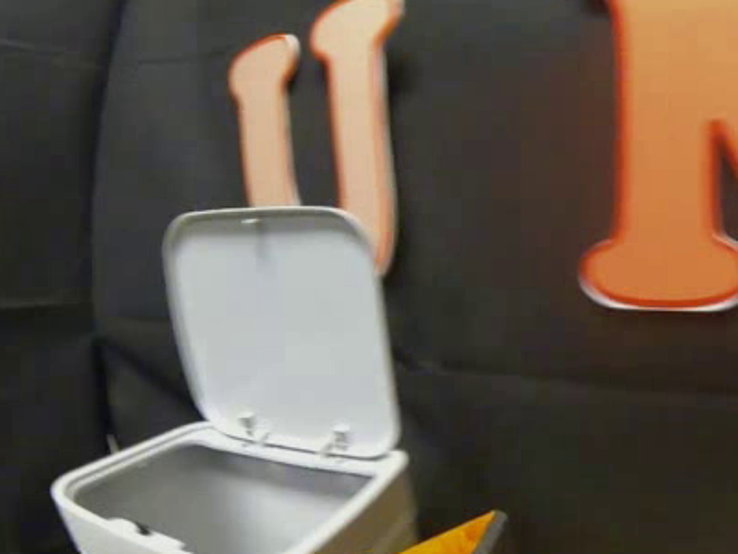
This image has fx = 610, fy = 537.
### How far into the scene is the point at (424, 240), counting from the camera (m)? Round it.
It's roughly 0.51 meters from the lens.

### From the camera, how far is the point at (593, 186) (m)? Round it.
0.40 meters from the camera.

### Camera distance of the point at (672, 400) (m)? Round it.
It's roughly 0.39 meters from the lens.

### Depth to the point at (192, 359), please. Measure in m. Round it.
About 0.53 meters.

